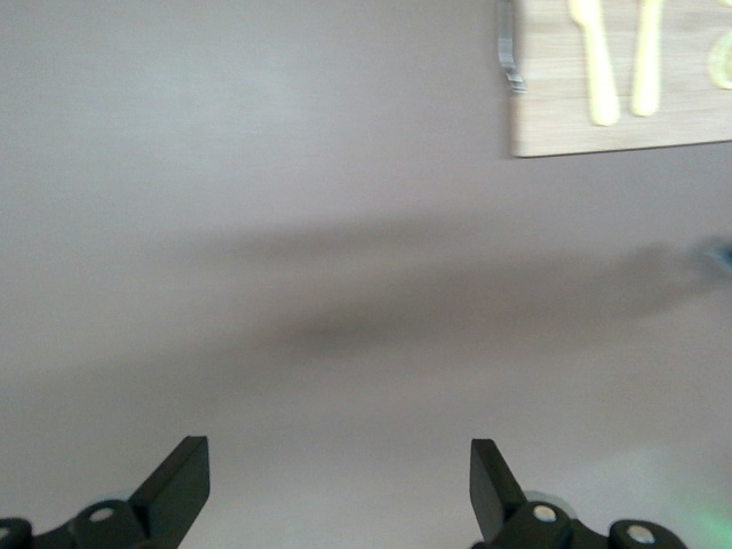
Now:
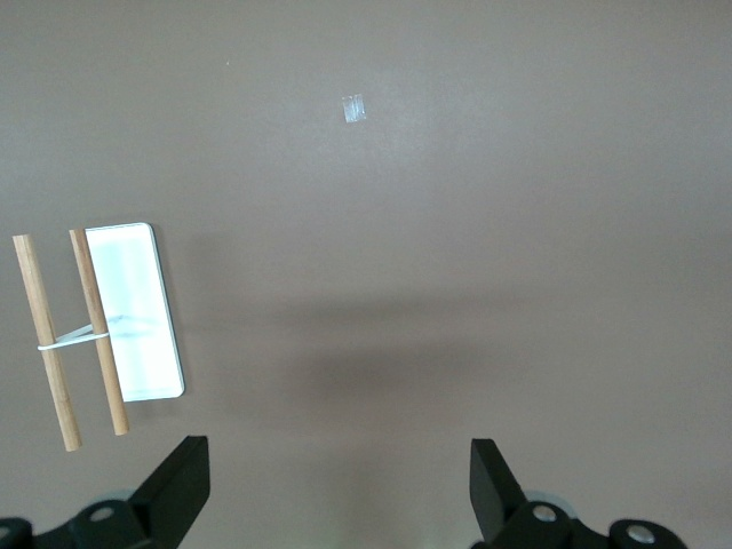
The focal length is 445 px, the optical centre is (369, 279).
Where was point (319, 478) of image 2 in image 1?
out of view
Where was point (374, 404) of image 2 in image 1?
[57, 515]
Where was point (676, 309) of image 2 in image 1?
[414, 363]
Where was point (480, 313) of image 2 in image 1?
[181, 392]
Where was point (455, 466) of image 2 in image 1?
out of view
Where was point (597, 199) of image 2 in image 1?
[308, 247]
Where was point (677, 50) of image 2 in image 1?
[382, 65]
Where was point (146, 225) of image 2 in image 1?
out of view
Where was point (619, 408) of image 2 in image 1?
[365, 473]
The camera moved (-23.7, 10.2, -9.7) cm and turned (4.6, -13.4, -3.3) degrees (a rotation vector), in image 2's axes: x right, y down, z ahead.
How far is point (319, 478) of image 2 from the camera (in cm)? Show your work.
Same point in image 1: out of view, so can't triangulate
Depth ≈ 63.3 cm
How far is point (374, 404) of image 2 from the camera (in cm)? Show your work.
Same point in image 1: (57, 515)
Lens distortion: small
With the camera's turn undone = (57, 515) rotated by (-4.6, 13.4, 3.3) degrees = (171, 515)
Parallax in x = 171 - 374 = -203 px
Pixels from centre = 171 - 369 = -198 px
Depth = (focal length * move right - pixels from centre * move ahead) / parallax = (445 * (-23.7) - (-198) * (-9.7)) / (-203) = (-10546.5 - 1920.6) / (-203) = -12467.1 / (-203) = 61.4 cm
